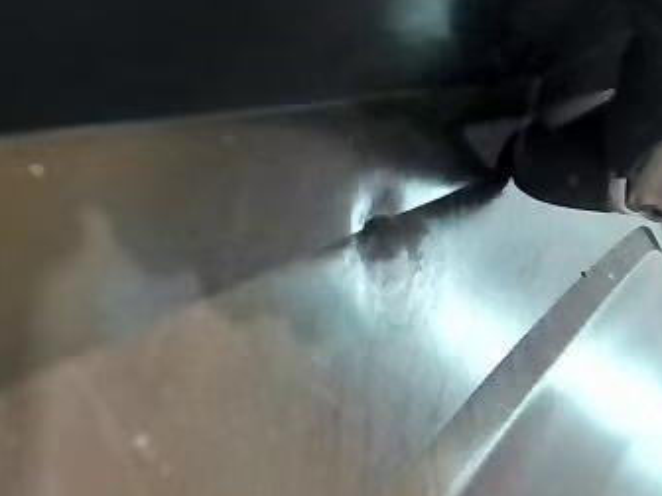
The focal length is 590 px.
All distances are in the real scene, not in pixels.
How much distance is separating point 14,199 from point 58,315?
0.042 feet

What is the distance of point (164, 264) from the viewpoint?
0.231 feet

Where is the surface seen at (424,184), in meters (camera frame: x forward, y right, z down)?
(0.104, 0.017, -0.011)

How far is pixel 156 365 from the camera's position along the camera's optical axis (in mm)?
68

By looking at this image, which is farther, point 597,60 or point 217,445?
point 597,60

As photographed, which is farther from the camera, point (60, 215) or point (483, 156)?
point (483, 156)

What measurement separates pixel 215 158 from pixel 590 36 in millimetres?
63

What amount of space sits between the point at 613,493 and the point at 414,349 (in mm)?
60

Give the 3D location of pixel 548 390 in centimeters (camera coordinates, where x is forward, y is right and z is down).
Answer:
(11.3, 4.1, 2.7)

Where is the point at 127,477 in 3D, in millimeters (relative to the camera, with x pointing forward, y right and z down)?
(63, -21, 24)

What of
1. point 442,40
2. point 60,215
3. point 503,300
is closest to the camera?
point 60,215

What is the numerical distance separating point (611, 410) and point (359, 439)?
7.0cm

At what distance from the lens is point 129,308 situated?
67 mm

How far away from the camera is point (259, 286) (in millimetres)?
78

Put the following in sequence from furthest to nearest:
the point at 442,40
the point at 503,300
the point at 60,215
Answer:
the point at 503,300
the point at 442,40
the point at 60,215

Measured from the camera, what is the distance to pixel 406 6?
0.238 ft

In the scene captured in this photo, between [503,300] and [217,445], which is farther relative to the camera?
[503,300]

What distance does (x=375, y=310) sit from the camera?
0.293 ft

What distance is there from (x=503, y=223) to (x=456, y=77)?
3.0 centimetres

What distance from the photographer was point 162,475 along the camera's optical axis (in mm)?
65

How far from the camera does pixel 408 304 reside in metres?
0.094

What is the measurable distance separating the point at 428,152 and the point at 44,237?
68 mm

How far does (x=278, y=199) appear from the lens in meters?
0.084
